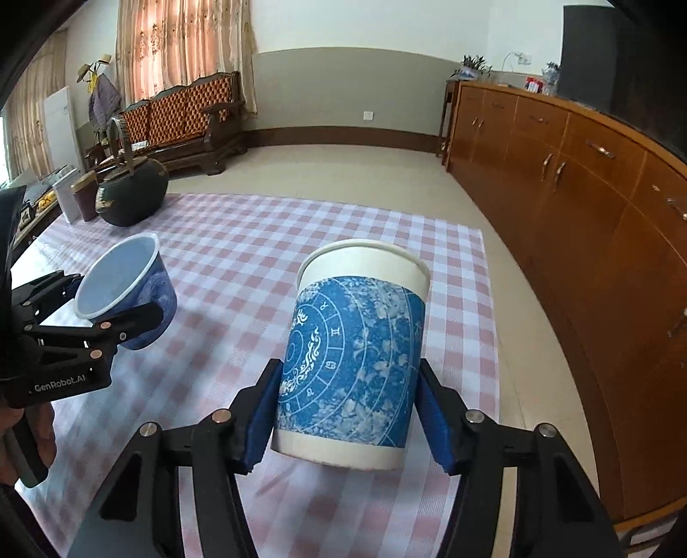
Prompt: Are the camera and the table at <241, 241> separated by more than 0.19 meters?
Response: yes

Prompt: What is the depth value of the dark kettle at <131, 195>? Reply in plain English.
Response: I'd say 0.280 meters.

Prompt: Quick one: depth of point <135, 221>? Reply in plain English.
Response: 0.315 meters or so.

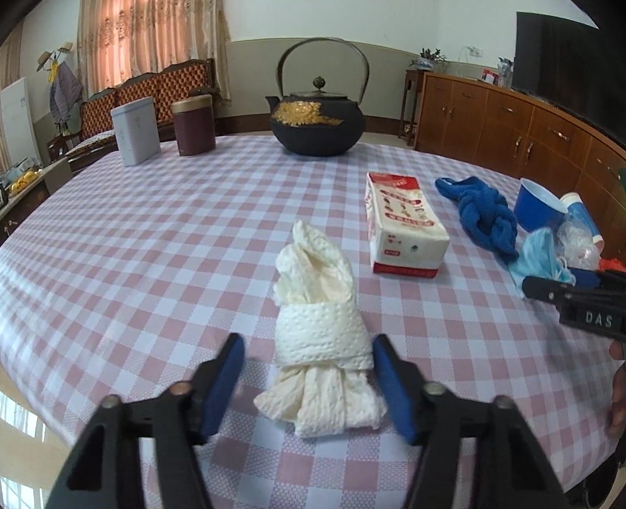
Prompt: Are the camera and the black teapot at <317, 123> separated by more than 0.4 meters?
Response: no

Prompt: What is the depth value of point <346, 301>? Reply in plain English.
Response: I'd say 0.107 meters.

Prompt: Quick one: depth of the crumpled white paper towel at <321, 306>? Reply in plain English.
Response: 0.103 meters or so.

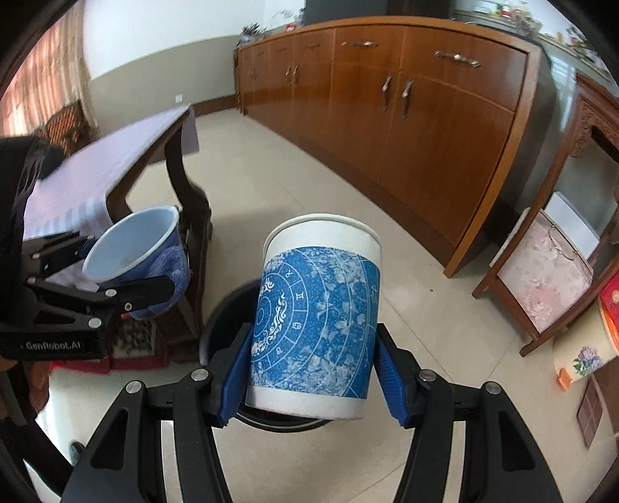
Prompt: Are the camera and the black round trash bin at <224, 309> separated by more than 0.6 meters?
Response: no

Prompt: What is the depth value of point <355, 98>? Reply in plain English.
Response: I'd say 0.733 meters.

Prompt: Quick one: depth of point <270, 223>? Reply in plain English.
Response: 0.840 meters or so.

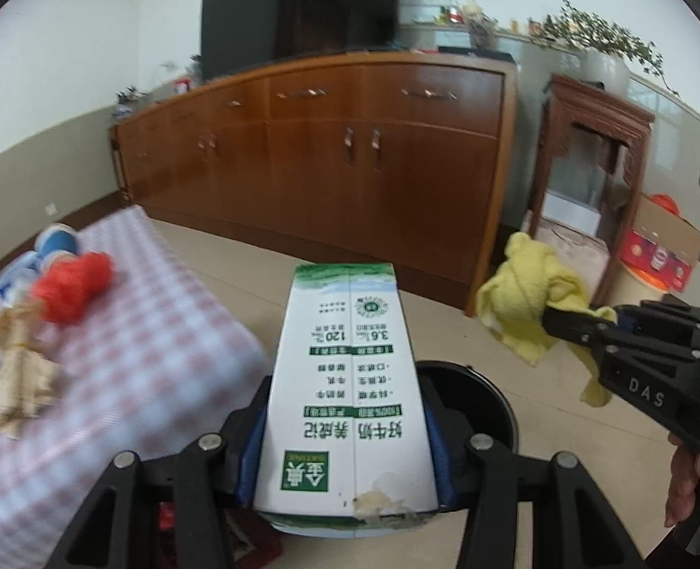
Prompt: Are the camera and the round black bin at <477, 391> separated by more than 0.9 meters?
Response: no

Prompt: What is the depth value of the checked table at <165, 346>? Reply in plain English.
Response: I'd say 0.181 meters.

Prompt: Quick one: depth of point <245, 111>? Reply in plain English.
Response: 0.965 meters or so.

